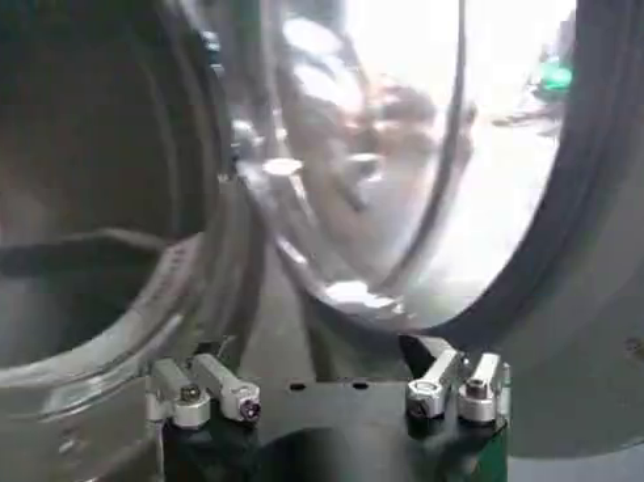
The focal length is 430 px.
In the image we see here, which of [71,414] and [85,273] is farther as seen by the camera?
[85,273]

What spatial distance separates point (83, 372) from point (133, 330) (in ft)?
0.25

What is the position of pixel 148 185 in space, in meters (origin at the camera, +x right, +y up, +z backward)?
(-0.288, 0.093, -0.708)

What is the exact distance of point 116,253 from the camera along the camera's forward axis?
62.2 centimetres

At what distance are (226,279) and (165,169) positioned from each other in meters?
0.29

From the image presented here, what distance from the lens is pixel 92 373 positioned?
314mm

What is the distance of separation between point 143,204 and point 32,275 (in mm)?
222

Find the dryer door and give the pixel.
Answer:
(381, 157)

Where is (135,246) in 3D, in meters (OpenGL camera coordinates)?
(-0.269, -0.008, -0.613)

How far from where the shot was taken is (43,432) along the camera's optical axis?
26.2cm

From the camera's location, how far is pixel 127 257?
0.62 metres

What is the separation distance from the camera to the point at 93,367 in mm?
321

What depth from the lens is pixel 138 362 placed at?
0.35 meters

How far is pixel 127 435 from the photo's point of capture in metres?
0.31

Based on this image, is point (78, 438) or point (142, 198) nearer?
point (78, 438)

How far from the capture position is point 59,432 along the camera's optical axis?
27.1cm

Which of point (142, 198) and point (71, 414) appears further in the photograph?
point (142, 198)

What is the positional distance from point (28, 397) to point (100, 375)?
59mm
